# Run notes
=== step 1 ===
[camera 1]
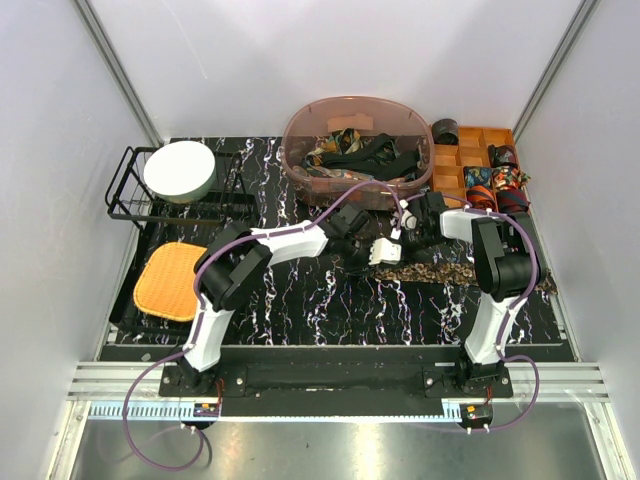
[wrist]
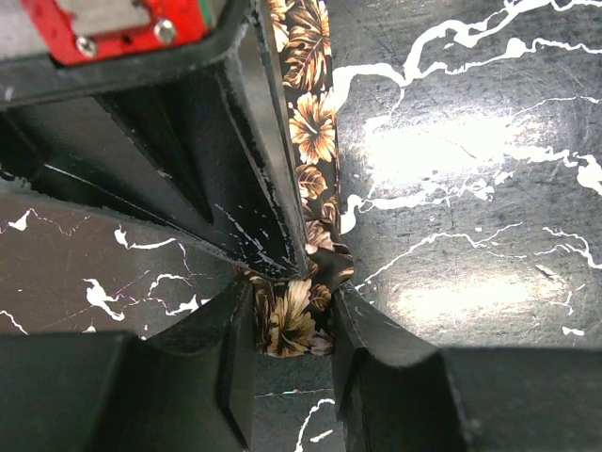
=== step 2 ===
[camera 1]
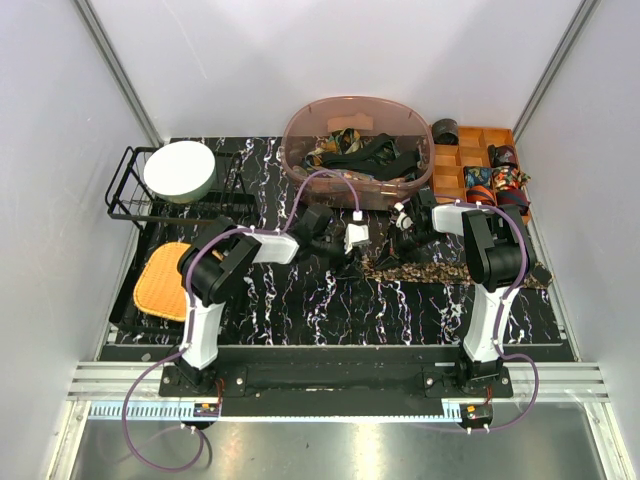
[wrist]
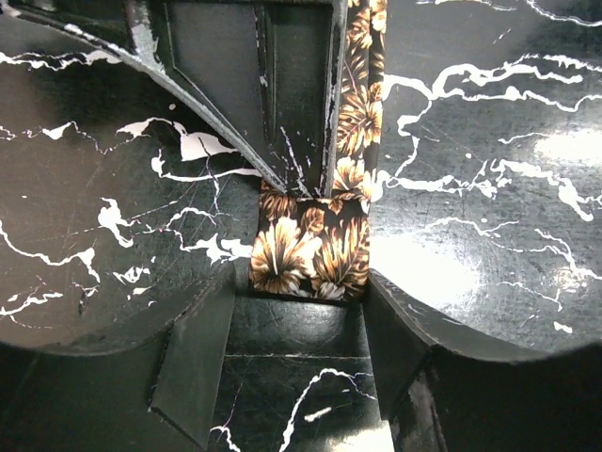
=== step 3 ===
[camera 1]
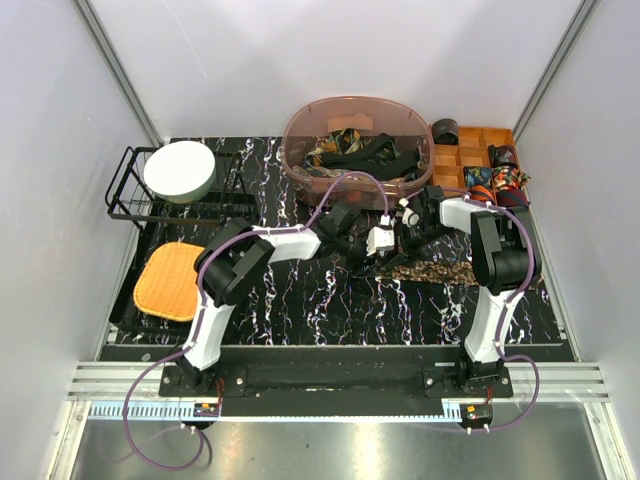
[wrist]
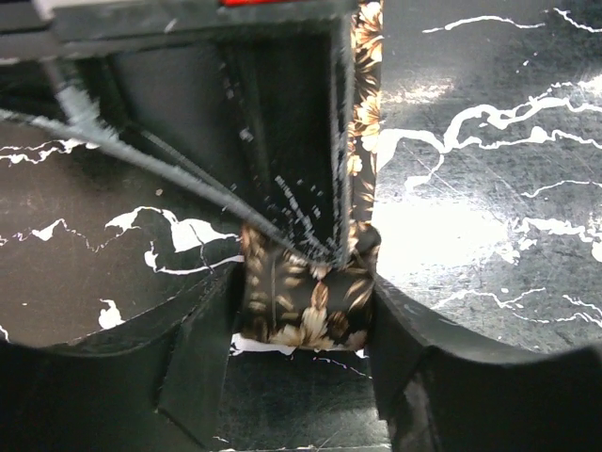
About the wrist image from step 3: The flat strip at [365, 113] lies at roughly 15.3 centimetres from the camera.
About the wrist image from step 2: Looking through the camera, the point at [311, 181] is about 14.0 centimetres away.
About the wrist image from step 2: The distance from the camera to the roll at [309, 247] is 13.3 centimetres.
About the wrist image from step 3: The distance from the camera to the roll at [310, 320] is 12.1 centimetres.
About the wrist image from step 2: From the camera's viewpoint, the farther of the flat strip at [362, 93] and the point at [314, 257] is the flat strip at [362, 93].
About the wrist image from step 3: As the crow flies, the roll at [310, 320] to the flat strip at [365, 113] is 8.8 centimetres.
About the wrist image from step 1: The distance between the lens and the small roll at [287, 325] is 12.9 centimetres.
